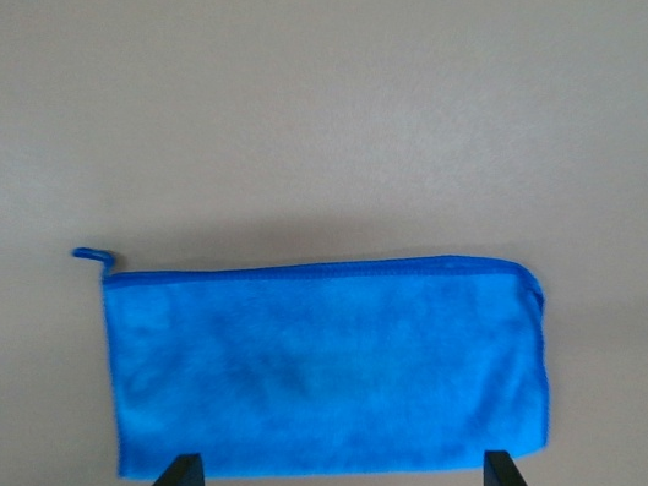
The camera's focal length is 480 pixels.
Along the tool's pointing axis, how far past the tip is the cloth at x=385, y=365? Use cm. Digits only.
14.7
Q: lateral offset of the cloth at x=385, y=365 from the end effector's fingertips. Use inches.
right: 0.7
